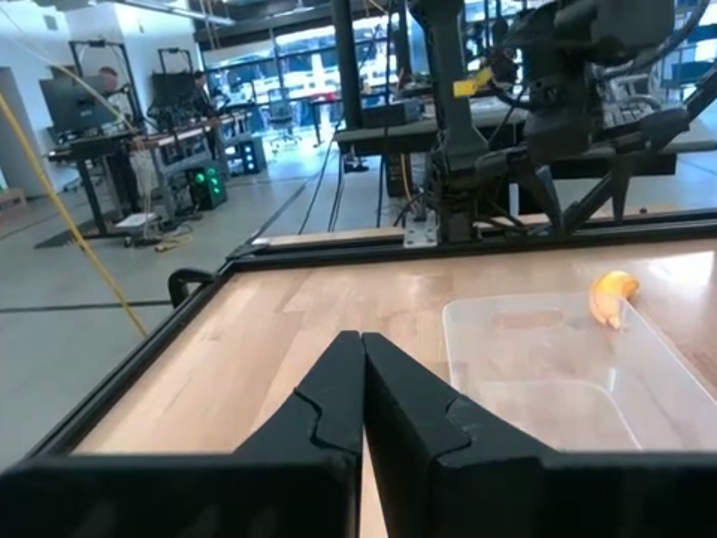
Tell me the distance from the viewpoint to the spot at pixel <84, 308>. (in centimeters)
274.8 centimeters
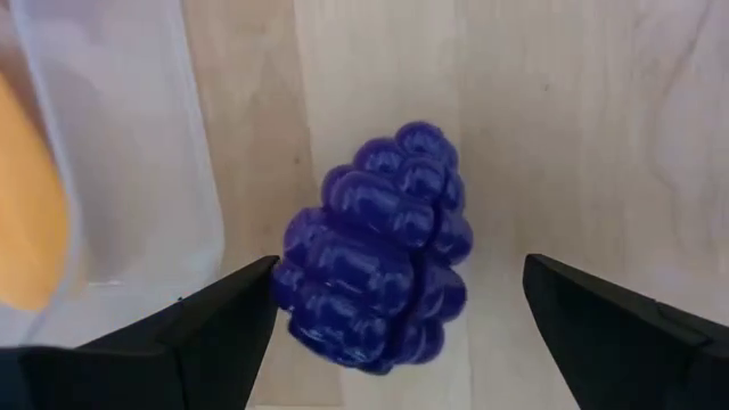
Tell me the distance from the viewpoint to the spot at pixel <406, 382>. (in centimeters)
13.7 centimeters
